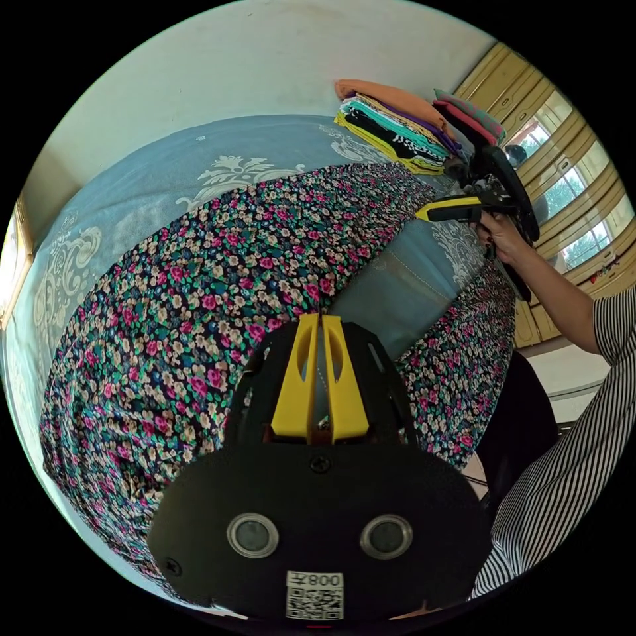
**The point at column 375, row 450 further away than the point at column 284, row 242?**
No.

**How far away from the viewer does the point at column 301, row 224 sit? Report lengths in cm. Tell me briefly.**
The point at column 301, row 224 sits about 23.8 cm away.

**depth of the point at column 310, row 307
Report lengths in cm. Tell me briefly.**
21.0 cm from the camera.

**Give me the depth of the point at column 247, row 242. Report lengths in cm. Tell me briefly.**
The depth is 21.5 cm.

